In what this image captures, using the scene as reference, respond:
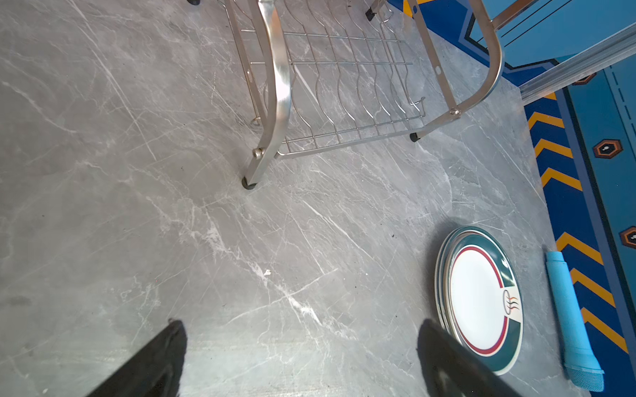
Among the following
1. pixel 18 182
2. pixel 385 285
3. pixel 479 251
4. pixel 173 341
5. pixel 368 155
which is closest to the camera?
pixel 173 341

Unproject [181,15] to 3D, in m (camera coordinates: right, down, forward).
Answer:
(-0.163, -0.206, 0.277)

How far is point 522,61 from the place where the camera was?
677mm

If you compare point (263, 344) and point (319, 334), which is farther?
point (319, 334)

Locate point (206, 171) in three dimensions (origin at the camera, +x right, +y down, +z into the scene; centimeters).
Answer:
(-12.1, -2.7, 25.2)

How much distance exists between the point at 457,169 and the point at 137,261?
1.714 ft

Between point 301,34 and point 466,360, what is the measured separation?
397mm

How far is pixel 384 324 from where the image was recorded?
1.048 ft

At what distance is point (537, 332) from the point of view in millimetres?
485

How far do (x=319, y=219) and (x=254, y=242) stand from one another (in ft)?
0.29

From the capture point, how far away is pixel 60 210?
0.617ft

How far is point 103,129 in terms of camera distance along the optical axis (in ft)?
0.70

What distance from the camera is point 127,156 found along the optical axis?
0.22 meters

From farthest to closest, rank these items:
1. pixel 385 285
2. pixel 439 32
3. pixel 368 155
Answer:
pixel 439 32 → pixel 368 155 → pixel 385 285

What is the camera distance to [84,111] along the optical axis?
21.0 centimetres

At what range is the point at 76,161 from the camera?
200 mm

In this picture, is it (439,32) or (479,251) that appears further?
(439,32)

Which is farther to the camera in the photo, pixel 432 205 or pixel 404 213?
pixel 432 205

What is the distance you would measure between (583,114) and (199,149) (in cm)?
90.9

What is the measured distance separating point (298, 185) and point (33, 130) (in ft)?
0.82

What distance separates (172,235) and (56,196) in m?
0.09

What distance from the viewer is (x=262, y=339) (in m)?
0.24

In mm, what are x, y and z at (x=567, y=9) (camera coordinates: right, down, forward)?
(538, -382, 553)
